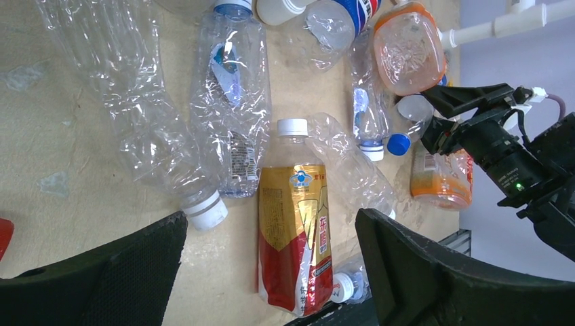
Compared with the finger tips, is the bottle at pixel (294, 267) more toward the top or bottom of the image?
Bottom.
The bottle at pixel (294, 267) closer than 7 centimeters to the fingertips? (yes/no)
No.
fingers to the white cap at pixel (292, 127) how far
Approx. 14.4 centimeters.
